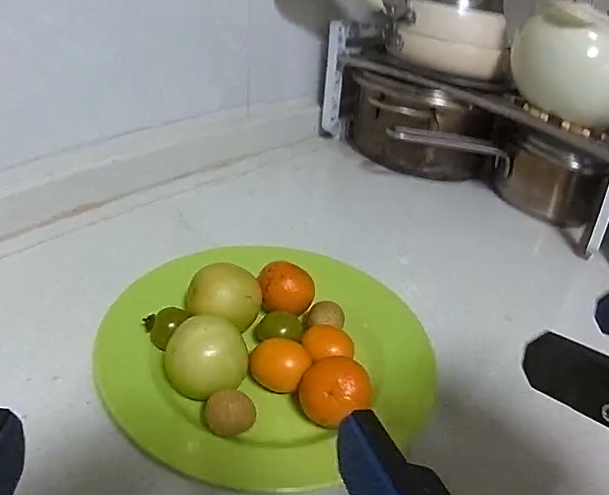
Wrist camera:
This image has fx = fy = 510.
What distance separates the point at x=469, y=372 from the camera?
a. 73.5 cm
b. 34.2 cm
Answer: b.
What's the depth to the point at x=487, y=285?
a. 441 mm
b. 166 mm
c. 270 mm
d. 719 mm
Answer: a.
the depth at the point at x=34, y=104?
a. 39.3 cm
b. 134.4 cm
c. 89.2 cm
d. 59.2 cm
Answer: a.
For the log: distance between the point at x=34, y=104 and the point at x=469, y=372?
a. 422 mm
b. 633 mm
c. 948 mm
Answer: a.
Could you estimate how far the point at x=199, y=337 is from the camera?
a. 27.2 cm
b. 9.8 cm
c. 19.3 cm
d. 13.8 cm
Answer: a.
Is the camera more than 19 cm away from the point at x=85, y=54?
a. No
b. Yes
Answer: b.
